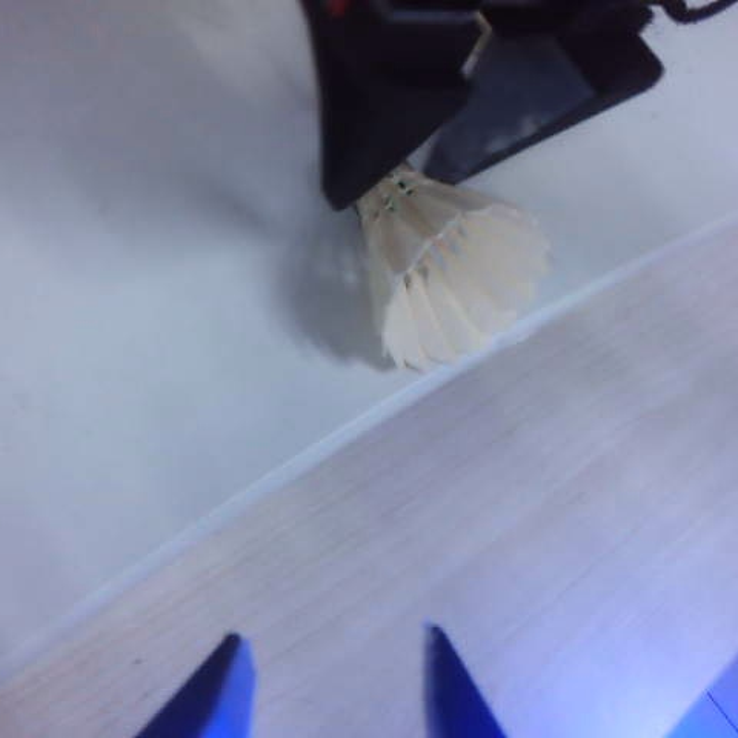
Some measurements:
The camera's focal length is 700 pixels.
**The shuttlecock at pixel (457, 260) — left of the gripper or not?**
Nope.

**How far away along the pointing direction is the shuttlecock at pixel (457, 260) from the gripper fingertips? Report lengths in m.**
0.189 m.

